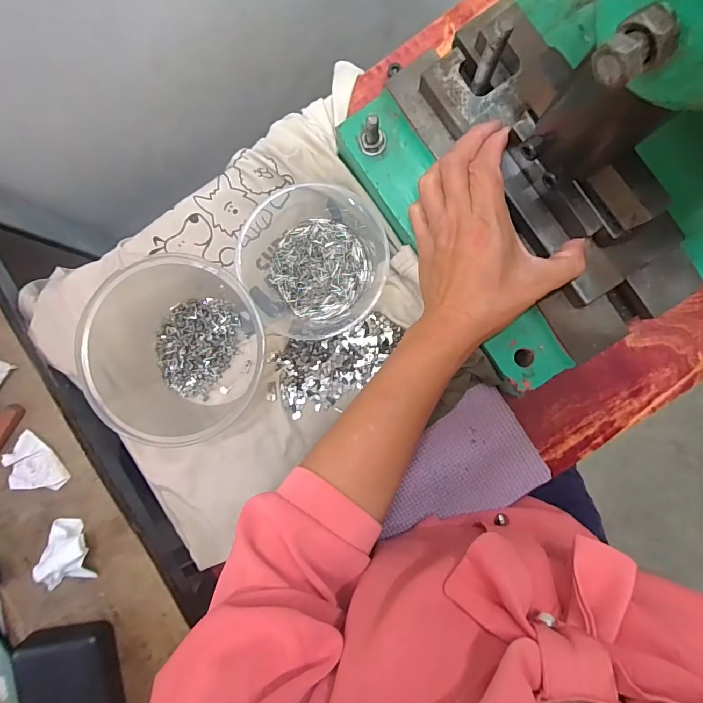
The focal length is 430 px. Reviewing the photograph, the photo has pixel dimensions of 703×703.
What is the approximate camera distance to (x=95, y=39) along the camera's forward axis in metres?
0.379

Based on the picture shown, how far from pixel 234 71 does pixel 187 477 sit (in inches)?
17.31

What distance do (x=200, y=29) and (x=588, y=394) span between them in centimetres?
50.3

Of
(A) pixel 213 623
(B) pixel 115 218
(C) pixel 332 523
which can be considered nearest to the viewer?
(A) pixel 213 623

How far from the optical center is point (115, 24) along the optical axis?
0.370 m

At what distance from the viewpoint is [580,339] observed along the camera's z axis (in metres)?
0.318

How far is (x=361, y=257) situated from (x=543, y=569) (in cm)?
26.5

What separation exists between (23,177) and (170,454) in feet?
1.173

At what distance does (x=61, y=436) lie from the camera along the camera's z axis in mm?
369

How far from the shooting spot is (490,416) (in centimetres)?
38.1

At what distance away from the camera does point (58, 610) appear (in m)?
0.377

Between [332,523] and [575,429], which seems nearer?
[332,523]

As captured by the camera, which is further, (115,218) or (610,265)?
(115,218)

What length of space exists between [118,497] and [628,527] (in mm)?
1206

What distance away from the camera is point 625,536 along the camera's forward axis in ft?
3.580

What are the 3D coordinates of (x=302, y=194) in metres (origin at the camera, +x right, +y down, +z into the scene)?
(-0.044, -0.141, 0.382)

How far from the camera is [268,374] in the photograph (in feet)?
1.270

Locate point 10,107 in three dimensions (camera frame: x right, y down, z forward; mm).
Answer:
(-318, -227, 398)

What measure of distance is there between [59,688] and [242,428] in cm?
25.0

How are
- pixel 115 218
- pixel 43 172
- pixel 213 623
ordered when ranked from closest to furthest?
pixel 213 623, pixel 43 172, pixel 115 218

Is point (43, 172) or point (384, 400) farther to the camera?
point (43, 172)

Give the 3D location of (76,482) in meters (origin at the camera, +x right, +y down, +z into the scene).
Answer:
(-0.238, 0.113, 0.370)

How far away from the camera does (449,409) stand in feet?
1.236
